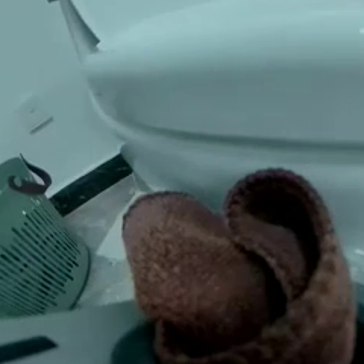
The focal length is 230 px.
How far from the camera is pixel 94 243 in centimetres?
71.5

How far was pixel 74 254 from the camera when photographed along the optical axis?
0.608 metres

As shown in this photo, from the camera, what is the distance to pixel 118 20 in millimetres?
337

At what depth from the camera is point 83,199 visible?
0.893 metres

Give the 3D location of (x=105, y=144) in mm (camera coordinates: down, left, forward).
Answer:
(-125, 272, 836)

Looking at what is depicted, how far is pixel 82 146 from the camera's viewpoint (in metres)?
0.812

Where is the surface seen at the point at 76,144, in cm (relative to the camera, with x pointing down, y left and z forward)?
(-11.9, 36.2, 80.2)

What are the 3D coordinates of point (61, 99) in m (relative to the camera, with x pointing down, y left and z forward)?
(-0.245, 0.390, 0.715)

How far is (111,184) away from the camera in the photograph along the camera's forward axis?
902 millimetres

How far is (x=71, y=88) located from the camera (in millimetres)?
710

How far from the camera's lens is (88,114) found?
767 mm

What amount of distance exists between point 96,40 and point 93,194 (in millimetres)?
635

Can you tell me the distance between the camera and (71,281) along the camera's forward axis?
1.885ft

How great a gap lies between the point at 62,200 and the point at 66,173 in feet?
0.339
